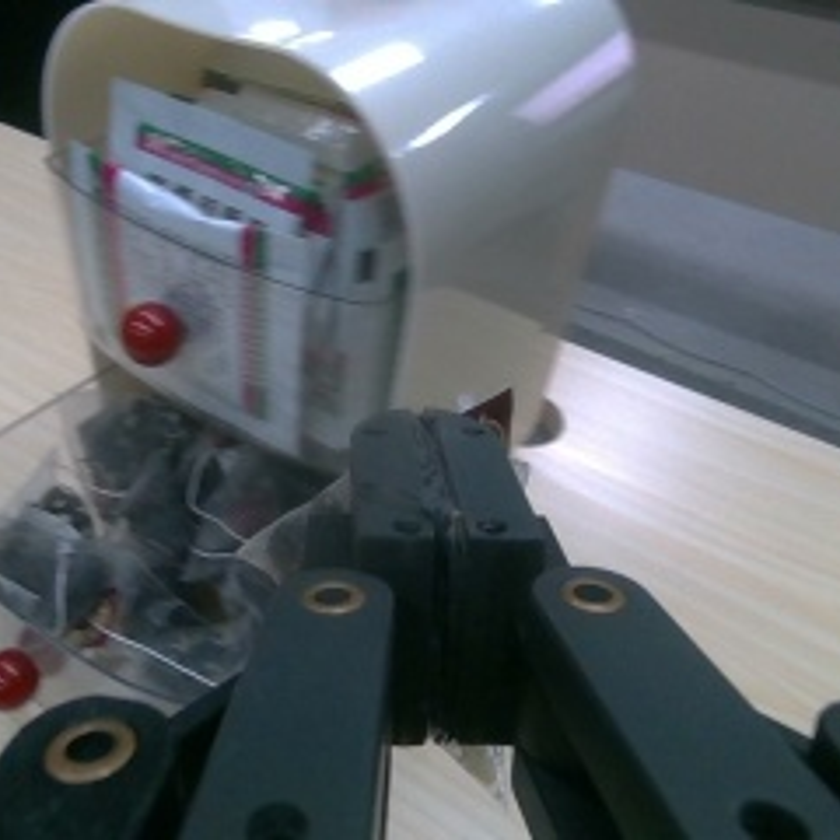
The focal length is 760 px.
Input: Can I get the width of the red knob at pixel [152, 330]? Tell me briefly.
Output: I'd say 0.6 inches.
Input: Please report the distance between the lens and the red knob at pixel [152, 330]. Tell me briefly.
Output: Somewhere near 7.9 inches.
